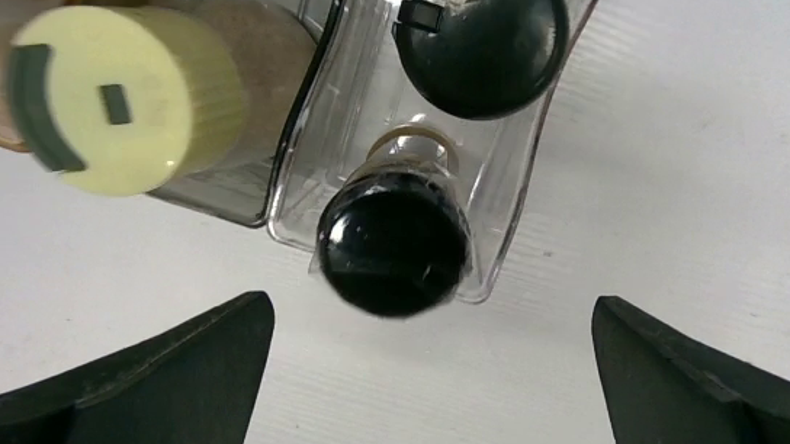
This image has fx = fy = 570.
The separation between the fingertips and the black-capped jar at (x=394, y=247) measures 1 in.
